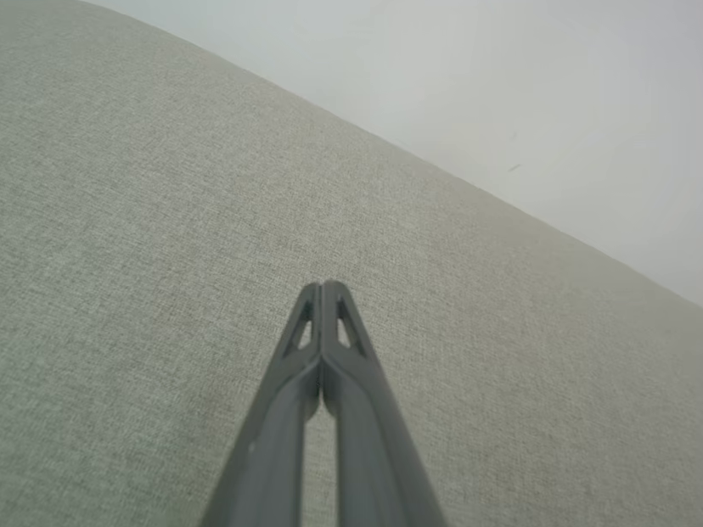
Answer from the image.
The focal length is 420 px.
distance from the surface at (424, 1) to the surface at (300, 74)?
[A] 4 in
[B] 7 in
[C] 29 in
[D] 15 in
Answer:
[B]
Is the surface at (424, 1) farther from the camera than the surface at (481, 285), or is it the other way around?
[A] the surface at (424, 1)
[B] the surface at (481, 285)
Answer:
[A]
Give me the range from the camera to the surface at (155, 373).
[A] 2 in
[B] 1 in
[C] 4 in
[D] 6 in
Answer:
[D]
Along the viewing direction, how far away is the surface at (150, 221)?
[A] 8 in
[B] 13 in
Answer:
[A]
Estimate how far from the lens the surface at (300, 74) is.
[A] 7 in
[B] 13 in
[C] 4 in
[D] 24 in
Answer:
[D]
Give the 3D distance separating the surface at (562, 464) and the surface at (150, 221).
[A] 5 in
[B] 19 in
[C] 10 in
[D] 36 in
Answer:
[C]
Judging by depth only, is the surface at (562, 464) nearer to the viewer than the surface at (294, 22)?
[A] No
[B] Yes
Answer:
[B]
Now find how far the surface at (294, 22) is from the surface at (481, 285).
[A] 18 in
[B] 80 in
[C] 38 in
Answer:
[A]
